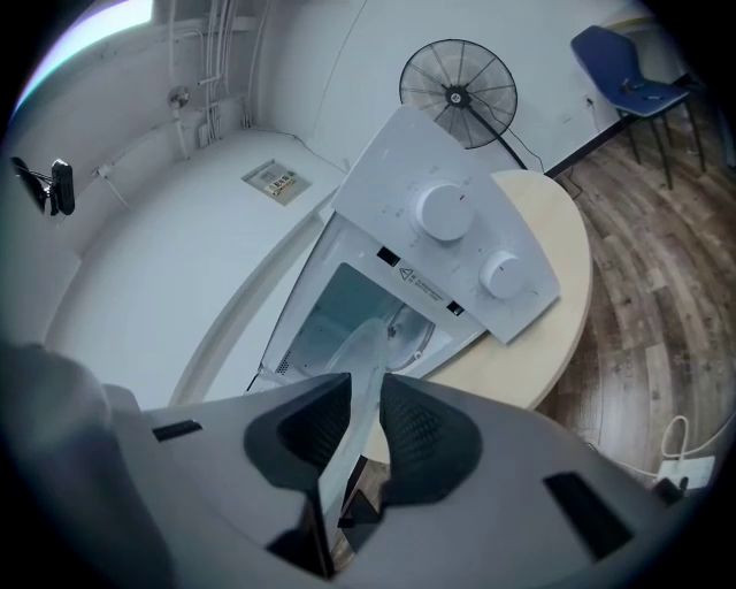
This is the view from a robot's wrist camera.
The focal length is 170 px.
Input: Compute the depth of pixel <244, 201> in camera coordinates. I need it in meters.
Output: 1.161 m
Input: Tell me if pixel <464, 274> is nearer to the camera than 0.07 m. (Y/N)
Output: N
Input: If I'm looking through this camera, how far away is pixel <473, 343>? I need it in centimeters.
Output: 23.4 cm
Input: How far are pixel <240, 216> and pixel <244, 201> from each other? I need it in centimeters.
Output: 16.2 cm
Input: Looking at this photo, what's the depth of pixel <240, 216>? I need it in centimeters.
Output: 112.0 cm
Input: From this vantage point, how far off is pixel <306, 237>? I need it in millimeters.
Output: 1466 mm
